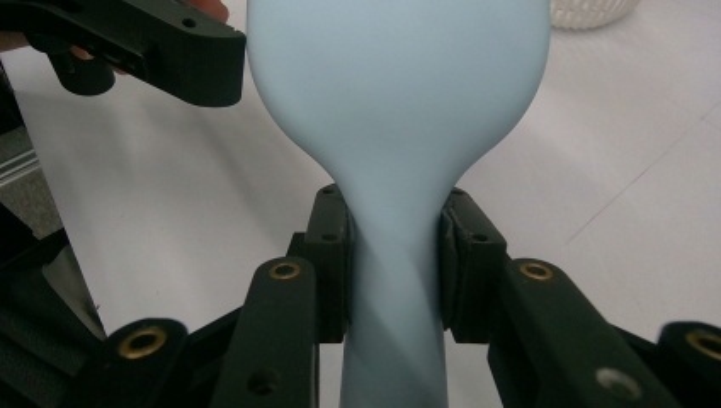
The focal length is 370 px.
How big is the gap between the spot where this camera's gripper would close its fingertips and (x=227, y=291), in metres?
0.11

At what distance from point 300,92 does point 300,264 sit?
34 millimetres

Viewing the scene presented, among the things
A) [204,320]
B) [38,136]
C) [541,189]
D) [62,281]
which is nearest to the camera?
[204,320]

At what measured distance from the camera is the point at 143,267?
0.20 m

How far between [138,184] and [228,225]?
6.7cm

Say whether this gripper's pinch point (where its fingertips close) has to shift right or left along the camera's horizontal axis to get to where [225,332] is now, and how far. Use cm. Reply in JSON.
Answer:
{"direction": "left", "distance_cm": 3.4}

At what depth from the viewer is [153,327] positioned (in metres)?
0.06

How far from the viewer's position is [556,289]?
66mm

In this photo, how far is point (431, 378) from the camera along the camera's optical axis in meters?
0.09

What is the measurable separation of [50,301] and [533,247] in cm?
34.3

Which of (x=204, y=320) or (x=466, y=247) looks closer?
(x=466, y=247)

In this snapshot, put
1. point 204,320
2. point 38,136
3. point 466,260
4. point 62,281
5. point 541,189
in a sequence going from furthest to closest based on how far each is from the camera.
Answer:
point 62,281 > point 38,136 > point 541,189 > point 204,320 > point 466,260

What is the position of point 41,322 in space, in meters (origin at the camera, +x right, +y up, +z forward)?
(-0.238, -0.089, 0.274)

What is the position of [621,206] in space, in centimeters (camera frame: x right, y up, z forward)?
(14.3, -0.2, 20.1)

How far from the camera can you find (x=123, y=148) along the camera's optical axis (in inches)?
9.33

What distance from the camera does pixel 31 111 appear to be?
10.14 inches

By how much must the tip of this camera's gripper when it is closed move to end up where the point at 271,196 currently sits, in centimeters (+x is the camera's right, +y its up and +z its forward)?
(-6.0, 1.1, 10.1)

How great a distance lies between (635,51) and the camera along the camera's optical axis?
0.858ft

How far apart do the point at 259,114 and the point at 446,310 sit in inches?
7.90

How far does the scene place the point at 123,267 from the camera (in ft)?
0.64

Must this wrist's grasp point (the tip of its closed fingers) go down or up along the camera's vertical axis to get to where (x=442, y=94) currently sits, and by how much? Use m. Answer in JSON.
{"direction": "up", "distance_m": 0.028}

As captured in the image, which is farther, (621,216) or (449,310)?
(621,216)

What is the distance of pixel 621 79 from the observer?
0.816ft

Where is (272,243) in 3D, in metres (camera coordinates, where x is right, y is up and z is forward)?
(-0.047, -0.022, 0.199)

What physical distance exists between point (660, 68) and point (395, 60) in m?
0.28

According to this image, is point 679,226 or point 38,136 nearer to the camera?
point 679,226

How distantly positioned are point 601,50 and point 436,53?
0.26 metres
